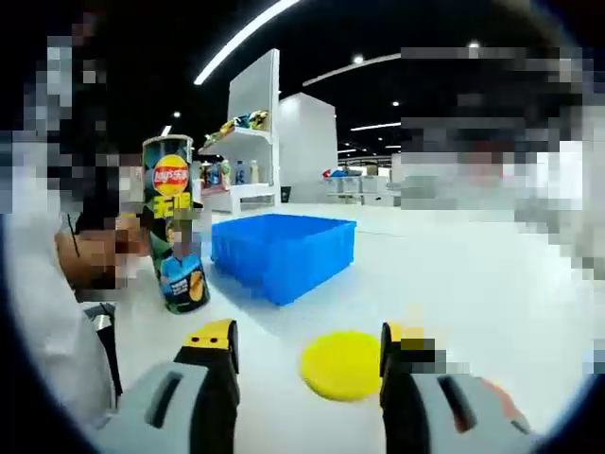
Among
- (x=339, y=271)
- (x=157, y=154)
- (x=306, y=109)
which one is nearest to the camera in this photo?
(x=157, y=154)

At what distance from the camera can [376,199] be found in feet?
8.498

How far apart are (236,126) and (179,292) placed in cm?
125.0

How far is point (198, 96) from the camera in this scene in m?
2.678

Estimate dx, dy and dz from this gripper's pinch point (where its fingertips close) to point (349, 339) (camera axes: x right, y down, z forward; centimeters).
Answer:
(1.9, 3.8, 2.3)

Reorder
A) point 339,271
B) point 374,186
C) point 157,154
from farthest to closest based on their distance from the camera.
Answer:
point 374,186, point 339,271, point 157,154

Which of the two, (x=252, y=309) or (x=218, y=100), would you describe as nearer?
(x=252, y=309)

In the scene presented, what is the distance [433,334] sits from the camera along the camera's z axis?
0.144 m

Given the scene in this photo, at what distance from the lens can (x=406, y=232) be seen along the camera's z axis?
51.5 cm

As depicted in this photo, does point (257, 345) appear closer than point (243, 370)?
No

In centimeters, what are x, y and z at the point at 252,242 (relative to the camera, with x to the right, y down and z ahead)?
(-6.9, 1.5, 22.0)

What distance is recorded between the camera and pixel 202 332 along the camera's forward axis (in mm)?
78

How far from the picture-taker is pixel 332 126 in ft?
11.594

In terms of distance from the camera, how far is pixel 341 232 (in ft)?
0.902

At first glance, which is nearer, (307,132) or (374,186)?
(374,186)

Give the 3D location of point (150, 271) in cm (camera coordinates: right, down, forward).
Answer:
(-32.6, 8.5, 29.7)

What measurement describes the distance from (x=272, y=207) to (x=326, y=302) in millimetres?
1159

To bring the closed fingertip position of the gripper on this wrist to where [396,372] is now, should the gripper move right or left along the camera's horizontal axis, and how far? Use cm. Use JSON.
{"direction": "right", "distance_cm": 2.1}

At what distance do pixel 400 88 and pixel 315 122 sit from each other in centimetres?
178.2

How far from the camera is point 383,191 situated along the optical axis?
2588 mm

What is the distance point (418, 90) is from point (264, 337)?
419.6cm

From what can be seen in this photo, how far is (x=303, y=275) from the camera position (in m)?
0.232

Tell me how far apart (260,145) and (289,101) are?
227.7cm

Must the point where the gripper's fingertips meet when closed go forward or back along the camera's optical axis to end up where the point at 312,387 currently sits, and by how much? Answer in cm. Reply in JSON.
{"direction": "back", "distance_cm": 2.0}

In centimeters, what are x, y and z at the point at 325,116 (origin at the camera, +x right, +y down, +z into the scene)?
(23.8, -214.5, 337.7)

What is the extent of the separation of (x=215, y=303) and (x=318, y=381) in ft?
0.550

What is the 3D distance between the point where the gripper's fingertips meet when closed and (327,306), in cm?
9.1
